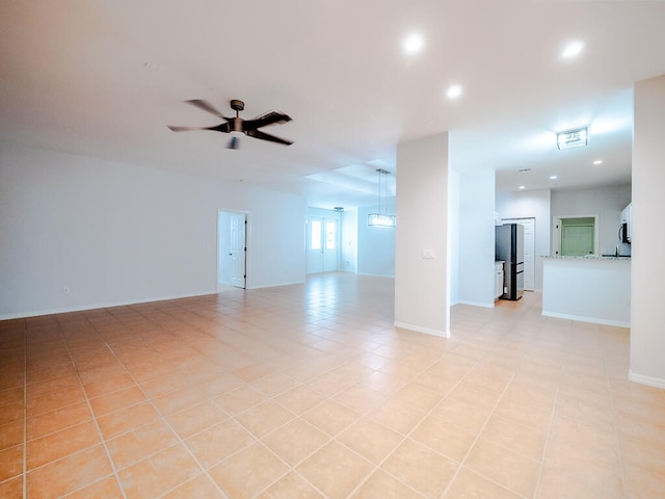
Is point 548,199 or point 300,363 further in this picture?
point 548,199

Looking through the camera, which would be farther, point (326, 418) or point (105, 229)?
point (105, 229)

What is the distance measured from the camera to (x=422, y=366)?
296 centimetres

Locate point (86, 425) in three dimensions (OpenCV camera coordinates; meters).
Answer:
(-1.72, 1.23, 1.98)

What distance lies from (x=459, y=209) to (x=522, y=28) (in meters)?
4.50

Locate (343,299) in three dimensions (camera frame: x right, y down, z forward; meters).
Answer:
(0.25, 1.15, 6.47)

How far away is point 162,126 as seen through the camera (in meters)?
3.80

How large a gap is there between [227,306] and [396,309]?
133 inches

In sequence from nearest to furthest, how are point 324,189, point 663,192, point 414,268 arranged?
point 663,192 → point 414,268 → point 324,189

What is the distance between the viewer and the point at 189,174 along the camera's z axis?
6.45m

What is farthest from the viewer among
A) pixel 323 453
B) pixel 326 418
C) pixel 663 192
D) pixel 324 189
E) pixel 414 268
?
pixel 324 189

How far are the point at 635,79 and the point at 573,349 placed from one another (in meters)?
2.93

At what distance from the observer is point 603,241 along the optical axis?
727cm

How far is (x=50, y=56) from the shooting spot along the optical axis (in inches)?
93.9

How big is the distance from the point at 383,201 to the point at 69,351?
8.85 metres

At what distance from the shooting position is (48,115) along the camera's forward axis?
3.52 m

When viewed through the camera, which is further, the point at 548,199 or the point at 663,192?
the point at 548,199

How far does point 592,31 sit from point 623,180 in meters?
6.71

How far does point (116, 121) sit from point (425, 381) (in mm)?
4758

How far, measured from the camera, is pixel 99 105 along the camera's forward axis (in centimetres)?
322

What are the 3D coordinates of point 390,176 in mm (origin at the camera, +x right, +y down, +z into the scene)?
(1398, -1775, 6867)

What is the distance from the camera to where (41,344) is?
3490 mm

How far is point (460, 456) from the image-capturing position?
171cm
